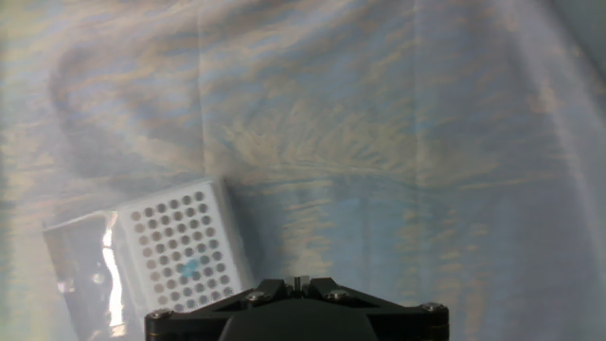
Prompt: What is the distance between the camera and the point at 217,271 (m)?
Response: 0.356 m.

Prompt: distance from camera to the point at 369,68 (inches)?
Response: 16.3 in.

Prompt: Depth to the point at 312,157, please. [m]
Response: 0.414 m.

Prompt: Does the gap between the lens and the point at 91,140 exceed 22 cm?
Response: Yes.

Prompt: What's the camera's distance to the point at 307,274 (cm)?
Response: 41.7 cm.

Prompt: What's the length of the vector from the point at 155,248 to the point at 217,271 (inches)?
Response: 2.1 in.

